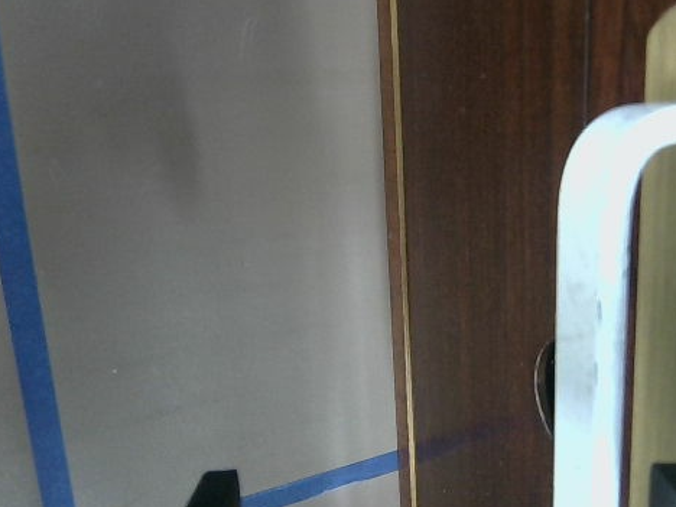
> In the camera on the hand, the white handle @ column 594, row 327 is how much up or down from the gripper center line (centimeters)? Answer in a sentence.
In the end effector's frame, the white handle @ column 594, row 327's up/down displacement from the approach line is 4.5 centimeters up.
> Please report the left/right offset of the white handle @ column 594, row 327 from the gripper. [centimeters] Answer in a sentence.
Centering the tool tip on the white handle @ column 594, row 327 calls for a sideways translation of 2.7 centimeters right.
